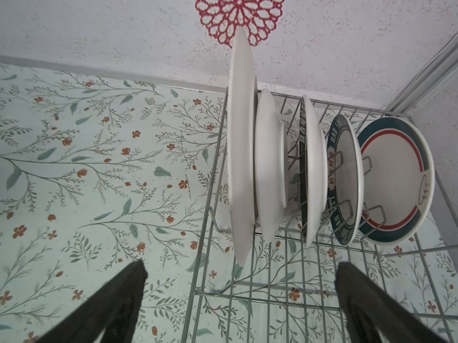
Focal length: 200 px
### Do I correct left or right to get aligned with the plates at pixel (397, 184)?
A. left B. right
B.

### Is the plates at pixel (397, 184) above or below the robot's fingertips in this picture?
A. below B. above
B.

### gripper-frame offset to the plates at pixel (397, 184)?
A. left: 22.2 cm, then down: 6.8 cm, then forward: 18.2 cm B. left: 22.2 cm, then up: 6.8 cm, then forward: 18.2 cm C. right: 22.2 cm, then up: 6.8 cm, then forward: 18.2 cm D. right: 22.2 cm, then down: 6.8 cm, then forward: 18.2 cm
D.

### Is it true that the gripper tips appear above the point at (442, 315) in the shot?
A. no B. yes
B.

